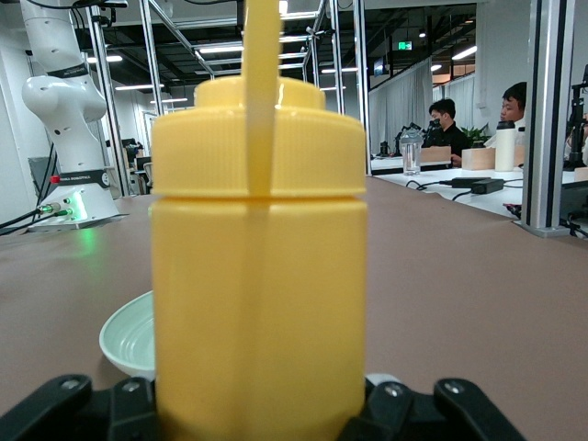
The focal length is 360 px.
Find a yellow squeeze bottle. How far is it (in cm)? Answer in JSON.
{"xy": [258, 218], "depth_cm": 7.5}
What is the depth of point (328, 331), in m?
0.084
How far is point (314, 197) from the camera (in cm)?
8.0
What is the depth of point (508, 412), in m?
0.207
